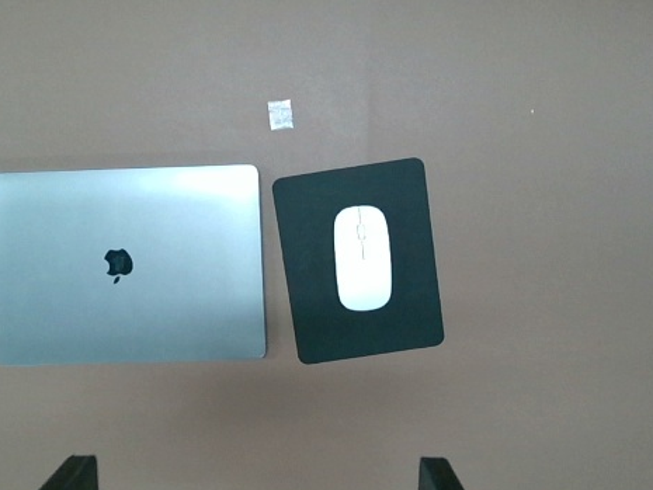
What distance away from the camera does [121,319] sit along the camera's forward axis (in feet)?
1.906

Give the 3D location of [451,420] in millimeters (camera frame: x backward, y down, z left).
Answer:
(-621, 200, -142)

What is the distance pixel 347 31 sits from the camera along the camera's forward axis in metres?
0.572

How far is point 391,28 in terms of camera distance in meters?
0.574

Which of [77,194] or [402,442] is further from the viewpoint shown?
[402,442]

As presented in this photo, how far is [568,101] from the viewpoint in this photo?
592 mm

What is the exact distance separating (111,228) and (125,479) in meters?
0.294

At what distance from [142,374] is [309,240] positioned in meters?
0.241

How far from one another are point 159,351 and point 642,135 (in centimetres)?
57.0

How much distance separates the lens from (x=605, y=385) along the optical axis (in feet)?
2.056

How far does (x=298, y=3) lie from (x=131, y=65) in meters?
0.185

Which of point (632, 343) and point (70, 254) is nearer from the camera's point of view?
point (70, 254)

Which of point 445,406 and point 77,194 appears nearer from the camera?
point 77,194

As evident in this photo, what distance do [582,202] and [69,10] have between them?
579 millimetres

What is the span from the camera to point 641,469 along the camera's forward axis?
63.9 cm

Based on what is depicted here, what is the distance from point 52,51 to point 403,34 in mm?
367

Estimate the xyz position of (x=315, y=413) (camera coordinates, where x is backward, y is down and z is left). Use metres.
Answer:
(-0.612, 0.192, 0.013)

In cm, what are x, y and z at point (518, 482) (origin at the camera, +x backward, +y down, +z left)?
(-63.3, 27.6, -22.3)

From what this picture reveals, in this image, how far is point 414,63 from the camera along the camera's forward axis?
57.9 centimetres

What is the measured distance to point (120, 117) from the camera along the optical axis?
568mm

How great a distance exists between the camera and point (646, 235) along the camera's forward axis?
0.611 m
